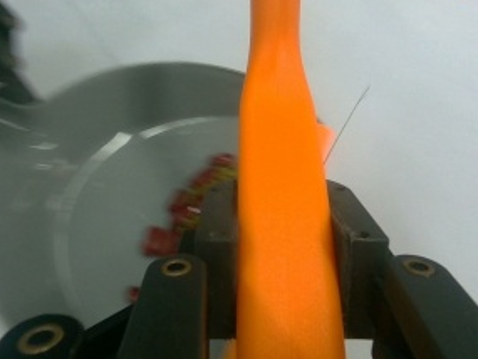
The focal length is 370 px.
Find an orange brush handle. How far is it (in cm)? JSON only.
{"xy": [289, 327], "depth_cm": 7.3}
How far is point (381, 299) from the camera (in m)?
0.076
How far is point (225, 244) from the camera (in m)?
0.077
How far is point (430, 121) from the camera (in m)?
0.234
